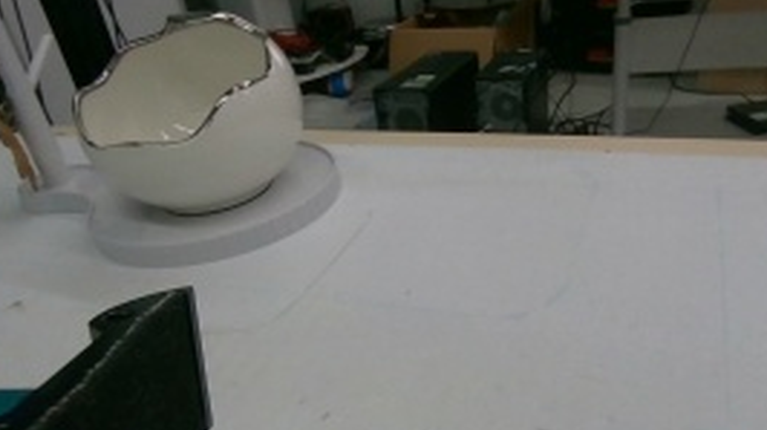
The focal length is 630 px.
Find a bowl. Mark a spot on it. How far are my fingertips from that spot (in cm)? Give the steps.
Where the fingertips would meet: pixel (479, 324), depth ≈ 11.2 cm
Bowl: pixel (188, 108), depth ≈ 43.4 cm
Ahead = object depth - fingertip depth = 43.4 - 11.2 = 32.2 cm
Right of the fingertips ≈ -17.6 cm
Down from the fingertips ≈ -13.1 cm
Distance = √(ahead² + right² + down²) = √(32.2² + (-17.6)² + (-13.1)²) = 39.0 cm
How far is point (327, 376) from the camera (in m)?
0.271
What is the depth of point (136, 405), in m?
0.074
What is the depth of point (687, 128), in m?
2.085
